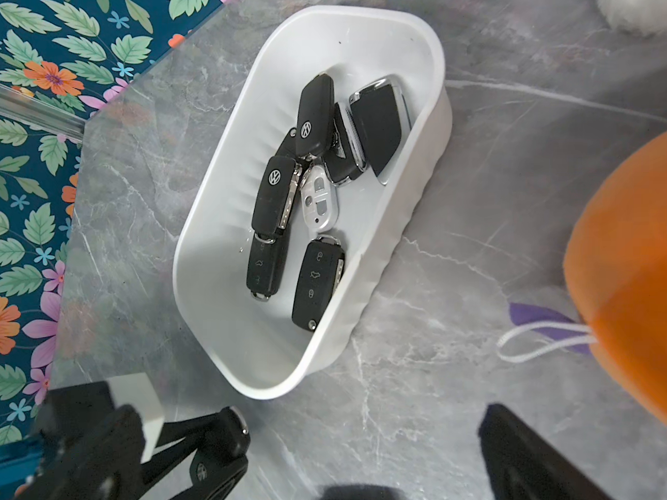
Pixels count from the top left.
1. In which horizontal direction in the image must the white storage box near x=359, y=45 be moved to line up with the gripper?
left
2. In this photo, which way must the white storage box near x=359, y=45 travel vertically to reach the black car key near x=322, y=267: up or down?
down
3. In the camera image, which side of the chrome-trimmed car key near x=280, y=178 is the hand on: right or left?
right
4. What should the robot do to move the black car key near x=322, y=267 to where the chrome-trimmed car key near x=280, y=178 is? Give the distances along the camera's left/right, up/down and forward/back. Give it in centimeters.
left: 3.2 centimeters, up: 6.5 centimeters, forward: 2.6 centimeters
